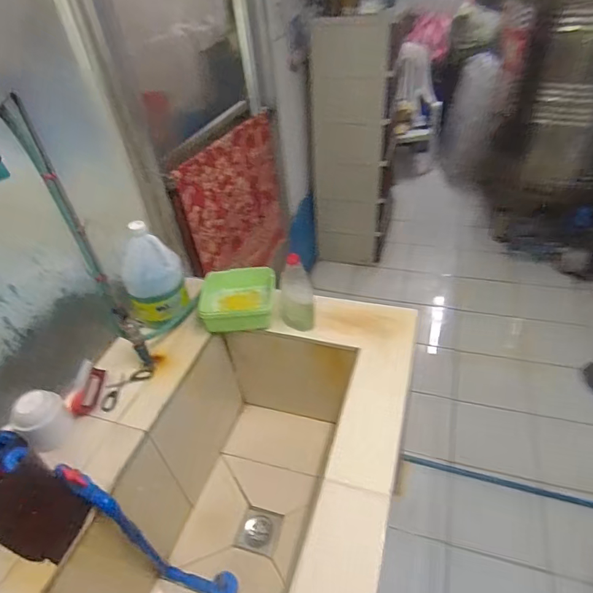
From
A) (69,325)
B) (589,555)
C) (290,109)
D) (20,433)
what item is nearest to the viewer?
(20,433)

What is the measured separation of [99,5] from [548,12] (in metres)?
2.352

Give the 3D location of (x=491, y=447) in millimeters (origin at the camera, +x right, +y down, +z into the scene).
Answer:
(790, 611, 1720)

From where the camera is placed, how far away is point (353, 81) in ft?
6.731

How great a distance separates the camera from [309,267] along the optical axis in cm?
269.2

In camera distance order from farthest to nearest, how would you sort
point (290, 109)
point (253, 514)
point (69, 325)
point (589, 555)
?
point (290, 109)
point (589, 555)
point (253, 514)
point (69, 325)

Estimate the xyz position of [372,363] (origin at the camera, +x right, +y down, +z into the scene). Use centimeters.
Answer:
(17.7, 15.7, 99.1)

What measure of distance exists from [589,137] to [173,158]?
7.454 ft

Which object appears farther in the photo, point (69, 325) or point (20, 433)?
point (69, 325)

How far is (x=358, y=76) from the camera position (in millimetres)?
2035

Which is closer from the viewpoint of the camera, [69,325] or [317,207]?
[69,325]

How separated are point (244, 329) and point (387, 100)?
158.1 centimetres

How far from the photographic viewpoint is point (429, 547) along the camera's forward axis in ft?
4.653

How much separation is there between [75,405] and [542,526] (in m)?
1.461

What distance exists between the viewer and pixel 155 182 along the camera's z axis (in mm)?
1180

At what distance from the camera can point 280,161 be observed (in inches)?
85.78

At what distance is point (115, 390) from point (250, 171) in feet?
3.518

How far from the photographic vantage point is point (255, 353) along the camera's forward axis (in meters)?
1.360

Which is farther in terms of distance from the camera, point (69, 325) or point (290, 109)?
point (290, 109)

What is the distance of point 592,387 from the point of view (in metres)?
1.967

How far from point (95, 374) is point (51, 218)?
1.236 feet

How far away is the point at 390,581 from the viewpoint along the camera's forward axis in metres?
1.368

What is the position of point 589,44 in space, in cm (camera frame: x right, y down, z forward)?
(150.7, -129.6, 218.0)
